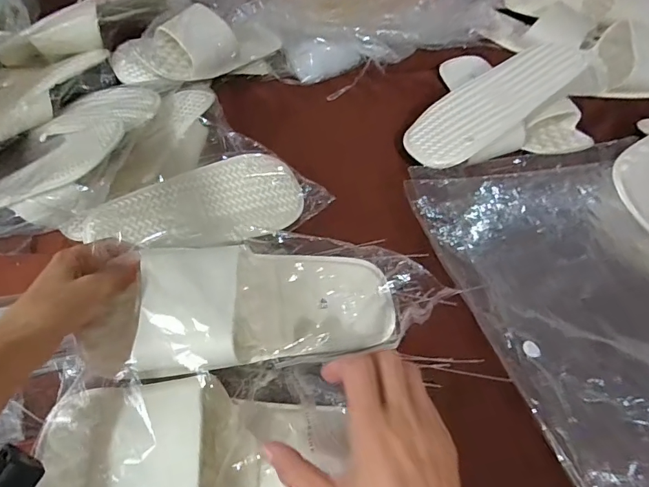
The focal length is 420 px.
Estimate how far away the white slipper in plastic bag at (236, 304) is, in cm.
35.8
